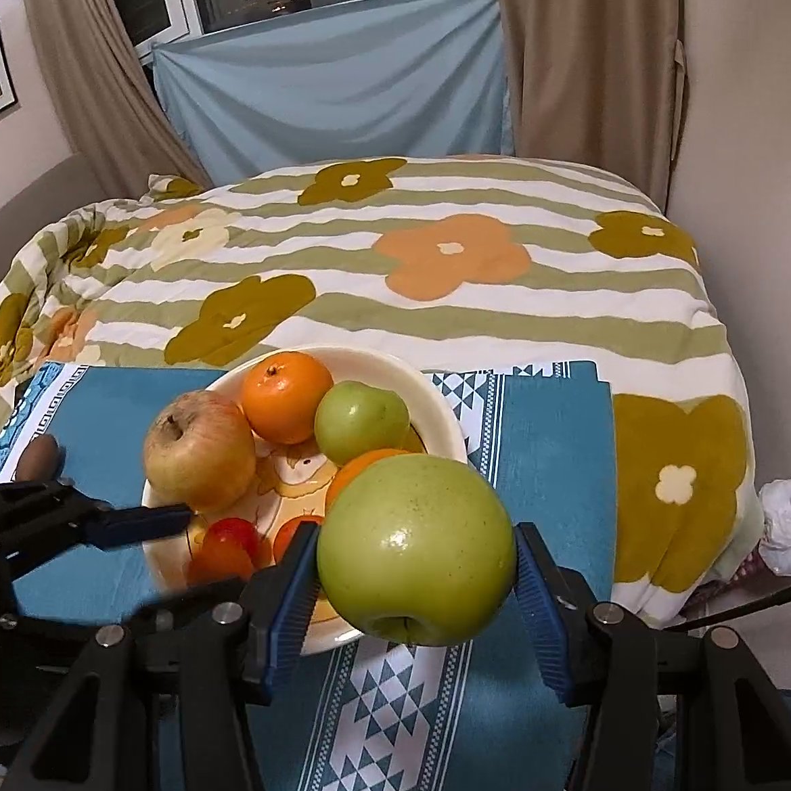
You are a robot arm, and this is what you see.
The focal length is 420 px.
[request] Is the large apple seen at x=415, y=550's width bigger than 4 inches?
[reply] no
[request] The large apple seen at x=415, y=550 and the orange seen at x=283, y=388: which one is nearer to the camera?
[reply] large apple
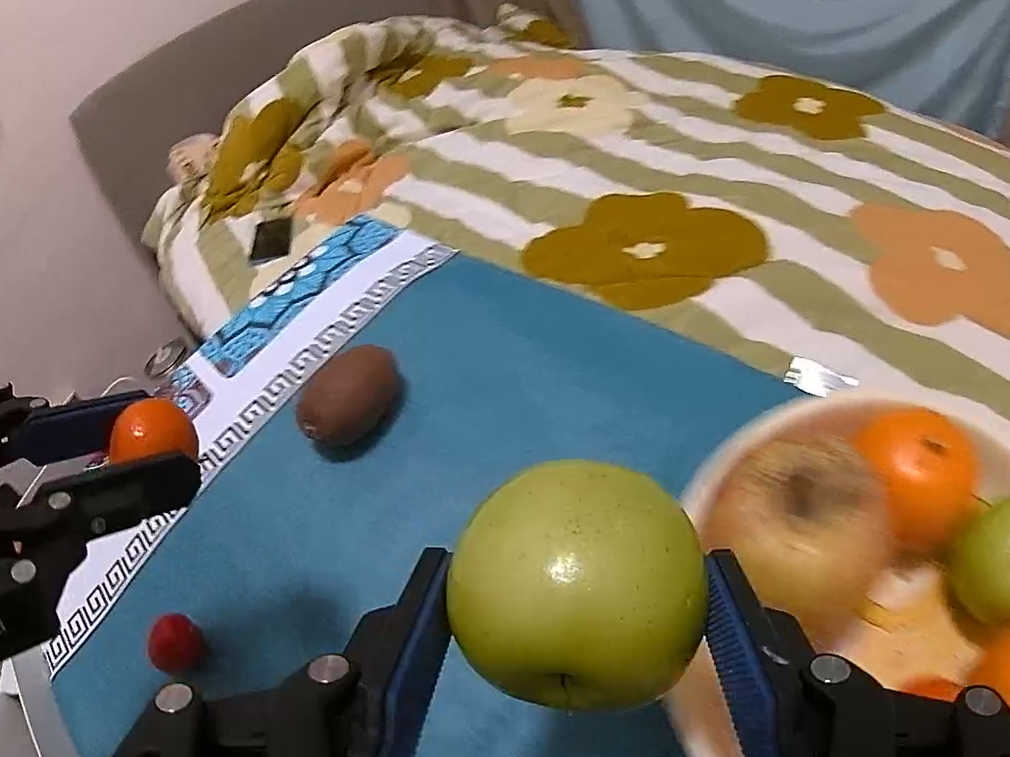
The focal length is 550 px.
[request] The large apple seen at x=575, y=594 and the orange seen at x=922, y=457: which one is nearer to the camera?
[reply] large apple
